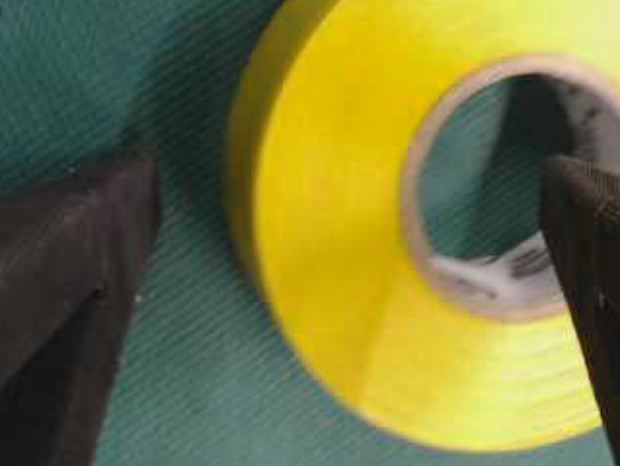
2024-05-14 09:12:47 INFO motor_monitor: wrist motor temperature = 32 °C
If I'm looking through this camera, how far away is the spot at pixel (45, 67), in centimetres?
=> 15.8
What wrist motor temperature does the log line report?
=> The log line reports a wrist motor temperature of 32 °C.
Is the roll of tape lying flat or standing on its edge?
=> It is lying flat.
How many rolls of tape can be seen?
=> Just one
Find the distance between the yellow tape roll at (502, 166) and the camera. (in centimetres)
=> 18.0
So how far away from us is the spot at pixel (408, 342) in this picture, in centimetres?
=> 16.4
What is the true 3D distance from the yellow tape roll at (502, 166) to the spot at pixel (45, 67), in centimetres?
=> 6.7
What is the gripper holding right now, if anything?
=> Nothing is held; its fingers are open
